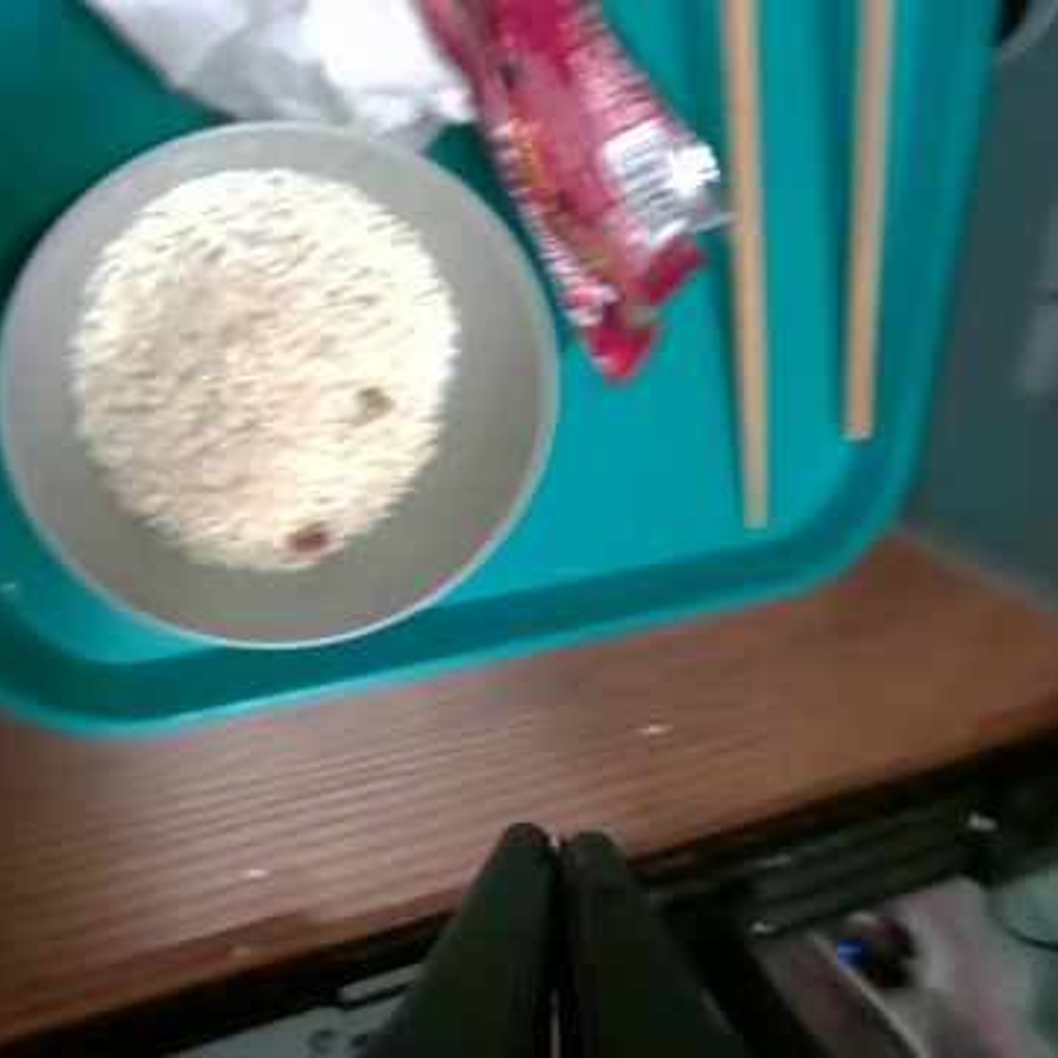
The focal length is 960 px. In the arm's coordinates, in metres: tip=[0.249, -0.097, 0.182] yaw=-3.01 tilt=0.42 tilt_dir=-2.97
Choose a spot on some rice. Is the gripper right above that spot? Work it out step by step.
Rice: pixel (265, 342)
Going straight down, the gripper lands at: (276, 396)
Gap right in the picture ≈ 0.000 m
Gap up in the picture ≈ 0.013 m
Picture right, in the arm's axes = (cos(yaw), sin(yaw)) = (cos(-3.01), sin(-3.01)) = (-0.991, -0.131)
Picture up, in the arm's axes = (-sin(yaw), cos(yaw)) = (0.131, -0.991)
Move = gap right * picture right + gap up * picture up = 0.000 * (-0.991, -0.131) + 0.013 * (0.131, -0.991) = (0.002, -0.013) m
New position = tip + move = (0.249, -0.097) + (0.002, -0.013) = (0.251, -0.110) m
Length of the move = sqrt(0.002^2 + (-0.013)^2) = 0.013 m
Lined up (within 0.02 m)? 0.013 < 0.02, so yes
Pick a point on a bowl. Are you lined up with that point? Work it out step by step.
Bowl: pixel (374, 583)
Going straight down, the gripper lands at: (276, 396)
Gap right in the picture ≈ 0.017 m
Gap up in the picture ≈ -0.046 m
Picture right, in the arm's axes = (cos(yaw), sin(yaw)) = (cos(-3.01), sin(-3.01)) = (-0.991, -0.131)
Picture up, in the arm's axes = (-sin(yaw), cos(yaw)) = (0.131, -0.991)
Move = gap right * picture right + gap up * picture up = 0.017 * (-0.991, -0.131) + (-0.046) * (0.131, -0.991) = (-0.023, 0.043) m
New position = tip + move = (0.249, -0.097) + (-0.023, 0.043) = (0.226, -0.054) m
Length of the move = sqrt((-0.023)^2 + 0.043^2) = 0.049 m
Lined up (within 0.02 m)? 0.049 >= 0.02, so no
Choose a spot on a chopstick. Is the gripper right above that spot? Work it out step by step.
Chopstick: pixel (742, 89)
Going straight down, the gripper lands at: (276, 396)
Gap right in the picture ≈ 0.123 m
Gap up in the picture ≈ 0.071 m
Picture right, in the arm's axes = (cos(yaw), sin(yaw)) = (cos(-3.01), sin(-3.01)) = (-0.991, -0.131)
Picture up, in the arm's axes = (-sin(yaw), cos(yaw)) = (0.131, -0.991)
Move = gap right * picture right + gap up * picture up = 0.123 * (-0.991, -0.131) + 0.071 * (0.131, -0.991) = (-0.113, -0.086) m
New position = tip + move = (0.249, -0.097) + (-0.113, -0.086) = (0.136, -0.183) m
Length of the move = sqrt((-0.113)^2 + (-0.086)^2) = 0.142 m
Lined up (within 0.02 m)? 0.142 >= 0.02, so no
